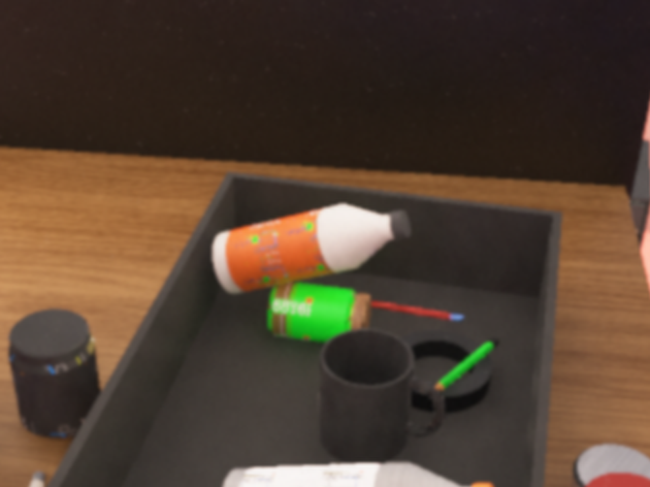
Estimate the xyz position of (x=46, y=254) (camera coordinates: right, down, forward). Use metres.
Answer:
(-0.355, 0.015, 1.398)

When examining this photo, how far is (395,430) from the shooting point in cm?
107.8

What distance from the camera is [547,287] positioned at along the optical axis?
115.1 cm

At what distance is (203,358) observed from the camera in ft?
4.024

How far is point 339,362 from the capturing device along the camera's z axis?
1.120 metres

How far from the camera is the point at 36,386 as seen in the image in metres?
1.073

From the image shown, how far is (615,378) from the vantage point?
121.6 cm

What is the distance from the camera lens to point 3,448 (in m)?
1.103

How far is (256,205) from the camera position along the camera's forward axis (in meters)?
1.348

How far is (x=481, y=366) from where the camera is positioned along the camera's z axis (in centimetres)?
118.7
